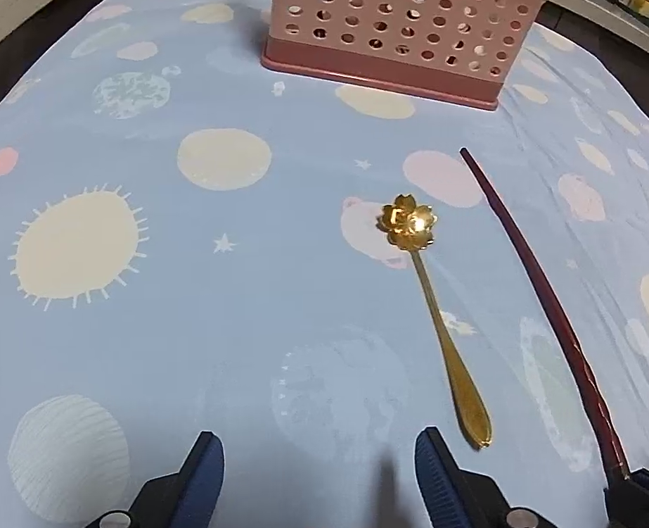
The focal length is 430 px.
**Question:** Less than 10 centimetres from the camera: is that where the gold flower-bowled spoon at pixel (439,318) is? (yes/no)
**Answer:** No.

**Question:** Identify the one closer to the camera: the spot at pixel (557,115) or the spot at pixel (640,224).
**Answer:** spot at pixel (640,224)

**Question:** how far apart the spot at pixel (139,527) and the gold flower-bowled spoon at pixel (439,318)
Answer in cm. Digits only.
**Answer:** 14.3

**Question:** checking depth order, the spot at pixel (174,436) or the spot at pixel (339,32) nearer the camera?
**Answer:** spot at pixel (174,436)

